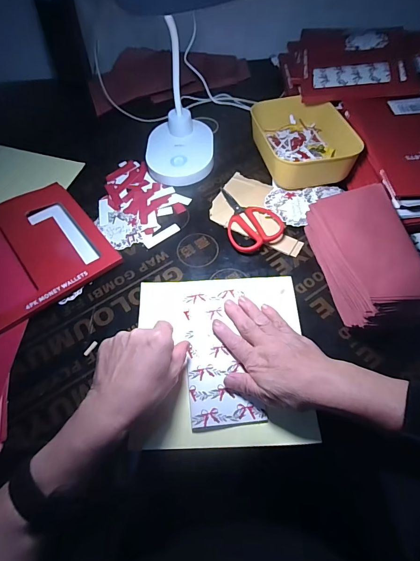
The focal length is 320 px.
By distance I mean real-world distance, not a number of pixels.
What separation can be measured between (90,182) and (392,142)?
1.659 feet

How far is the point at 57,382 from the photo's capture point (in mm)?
392

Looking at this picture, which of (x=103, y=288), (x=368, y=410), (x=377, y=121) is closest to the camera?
(x=368, y=410)

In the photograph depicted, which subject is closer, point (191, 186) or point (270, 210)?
point (270, 210)

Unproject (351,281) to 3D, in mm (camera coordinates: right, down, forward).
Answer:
(167, 2, 382)

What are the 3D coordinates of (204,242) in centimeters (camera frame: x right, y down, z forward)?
(-0.9, -5.7, 49.7)

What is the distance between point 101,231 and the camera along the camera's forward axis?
51.2 cm

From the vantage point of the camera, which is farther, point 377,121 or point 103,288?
point 377,121

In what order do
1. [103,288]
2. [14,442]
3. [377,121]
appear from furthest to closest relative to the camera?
[377,121] → [103,288] → [14,442]

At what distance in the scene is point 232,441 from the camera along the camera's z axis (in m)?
0.35

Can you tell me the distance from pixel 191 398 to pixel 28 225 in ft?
1.21

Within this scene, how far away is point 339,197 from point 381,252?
10.6cm

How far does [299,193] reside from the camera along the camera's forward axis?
0.52m

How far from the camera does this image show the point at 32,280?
44.4 centimetres

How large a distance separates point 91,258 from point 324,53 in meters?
0.56

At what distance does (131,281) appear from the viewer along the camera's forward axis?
0.47m

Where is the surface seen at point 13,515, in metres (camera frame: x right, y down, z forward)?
(-0.160, 0.192, 0.256)

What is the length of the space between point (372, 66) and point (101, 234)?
54.0cm

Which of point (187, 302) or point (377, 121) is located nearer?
point (187, 302)

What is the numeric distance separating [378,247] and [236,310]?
0.625 ft

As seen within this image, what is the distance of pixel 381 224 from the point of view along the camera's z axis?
418 millimetres

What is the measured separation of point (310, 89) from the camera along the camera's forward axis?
1.907 ft

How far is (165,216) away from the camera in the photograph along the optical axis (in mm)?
526
